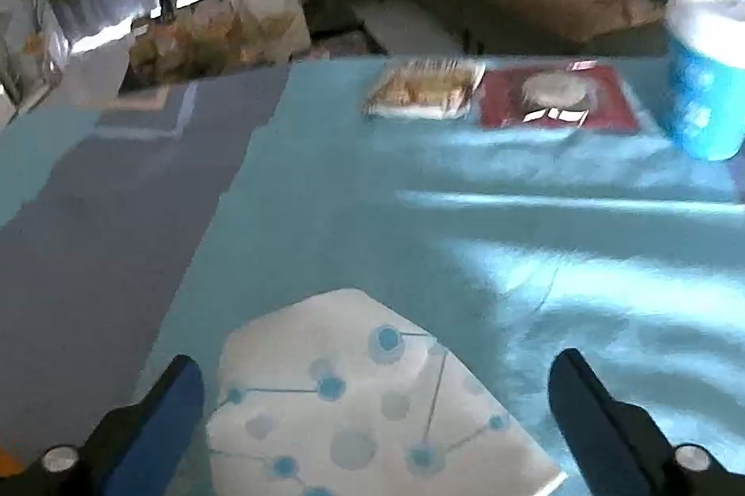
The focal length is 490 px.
Query: If you subtract the horizontal image position of the snack packet near (424, 87) from that of the white lid, measured from the left edge, is the result positive? Return JSON.
Result: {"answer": "yes"}
Query: Does nudging the snack packet near (424, 87) toward the left edge of the picture mean closing in on the red packet near (560, 94) sideways? Return JSON.
Result: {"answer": "no"}
Query: In a camera frame with z pointing forward, is the z-offset from the white lid to the snack packet near (424, 87) positive or negative? Return JSON.
Result: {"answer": "positive"}
Query: Counting items across the picture from one side, which side, left or right, should you count from for the red packet near (560, 94) to be counted before the white lid? Return JSON.
Result: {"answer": "left"}
Query: Is the sign of range_to(the white lid) minus range_to(the red packet near (560, 94)) negative or positive? Return JSON.
Result: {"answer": "negative"}
